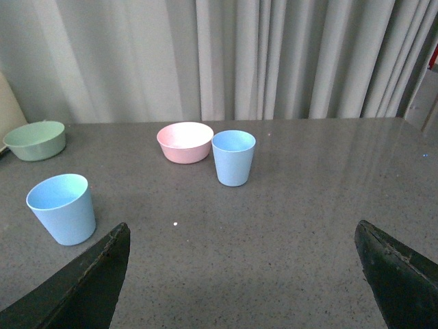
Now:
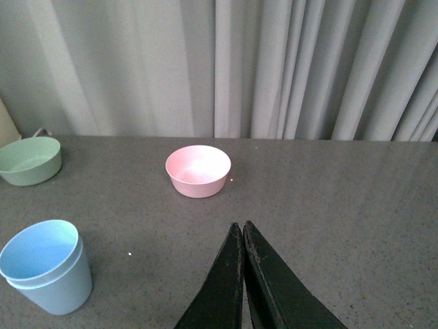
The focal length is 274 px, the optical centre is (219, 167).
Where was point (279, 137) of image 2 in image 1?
[259, 117]
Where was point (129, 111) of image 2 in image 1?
[124, 100]
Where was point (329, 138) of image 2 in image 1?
[305, 119]
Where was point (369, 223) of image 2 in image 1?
[334, 177]
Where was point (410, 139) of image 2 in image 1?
[377, 115]
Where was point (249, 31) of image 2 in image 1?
[226, 23]
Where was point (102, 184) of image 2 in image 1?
[102, 158]
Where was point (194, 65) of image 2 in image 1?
[180, 54]
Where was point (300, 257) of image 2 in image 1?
[272, 201]
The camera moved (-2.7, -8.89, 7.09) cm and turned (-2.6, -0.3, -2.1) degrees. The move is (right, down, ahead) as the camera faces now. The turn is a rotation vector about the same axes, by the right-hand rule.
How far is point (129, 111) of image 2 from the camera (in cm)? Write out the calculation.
Same point in image 1: (124, 100)
Lens distortion: small
Without the rotation = (124, 100) rotated by (2.6, 0.3, 2.1) degrees = (127, 83)
Disparity in y = 83 − 111 = -28 px
Pixels from centre = 83 − 167 = -84 px
Depth = (focal length × move down − pixels from centre × move ahead) ÷ disparity = (274 × (-8.89) − (-84) × 7.09) ÷ (-28) = (-2435.86 − (-595.56)) ÷ (-28) = -1840.3 ÷ (-28) = 65.7 cm
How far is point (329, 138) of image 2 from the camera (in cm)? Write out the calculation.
Same point in image 1: (305, 119)
Lens distortion: small
Without the rotation = (305, 119) rotated by (2.6, 0.3, 2.1) degrees = (309, 109)
Disparity in y = 109 − 138 = -29 px
Pixels from centre = 109 − 167 = -58 px
Depth = (focal length × move down − pixels from centre × move ahead) ÷ disparity = (274 × (-8.89) − (-58) × 7.09) ÷ (-29) = (-2435.86 − (-411.22)) ÷ (-29) = -2024.64 ÷ (-29) = 69.8 cm
